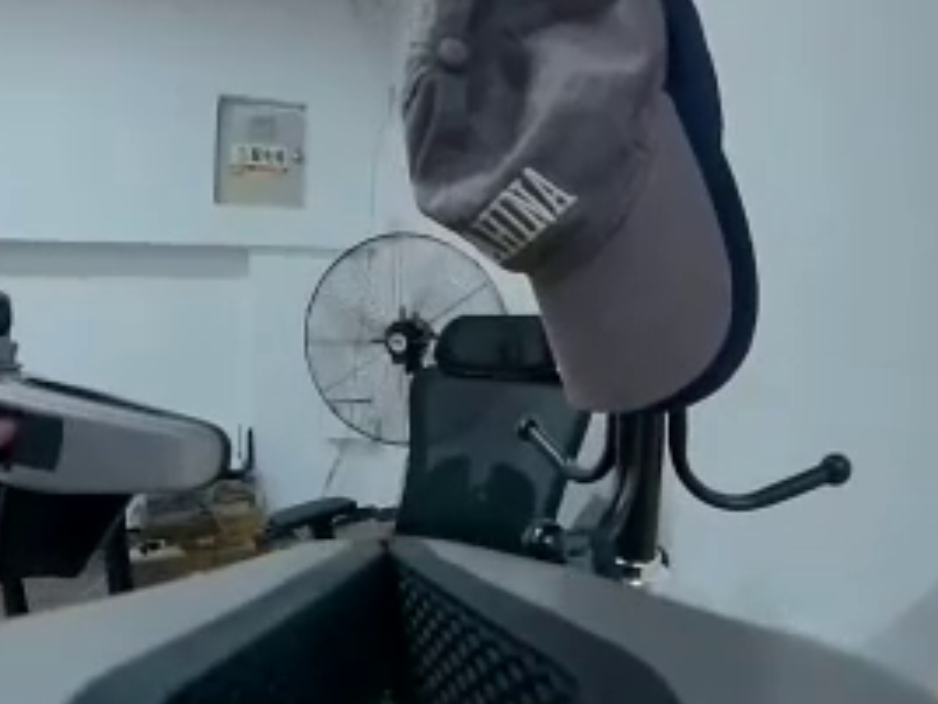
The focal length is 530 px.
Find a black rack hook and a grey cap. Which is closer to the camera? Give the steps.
Black rack hook: at (834, 467), depth ~ 27.4 cm
Grey cap: at (547, 145), depth ~ 22.6 cm
Depths: 22.6 < 27.4
Closer: grey cap
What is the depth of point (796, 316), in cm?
99.5
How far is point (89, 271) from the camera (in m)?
2.183
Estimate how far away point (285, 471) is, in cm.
254.3
